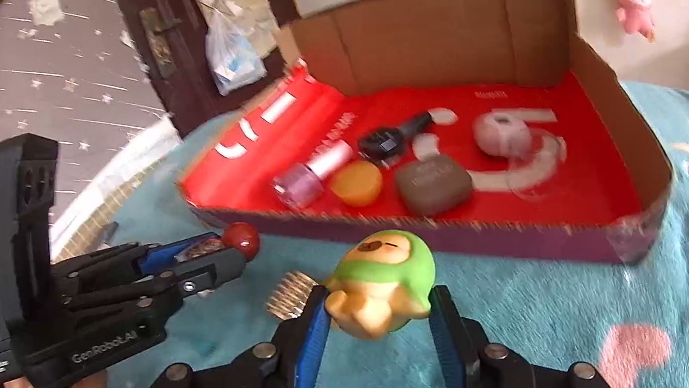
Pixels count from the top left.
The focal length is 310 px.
From the camera's viewpoint, the farther of the cardboard box near (503, 38) and the green-hooded toy near (382, 283) is the cardboard box.
Width-wise, the green-hooded toy near (382, 283) comes in at 1.7 inches.
The green-hooded toy near (382, 283) lies at a distance from the cardboard box near (503, 38) of about 12.5 inches.
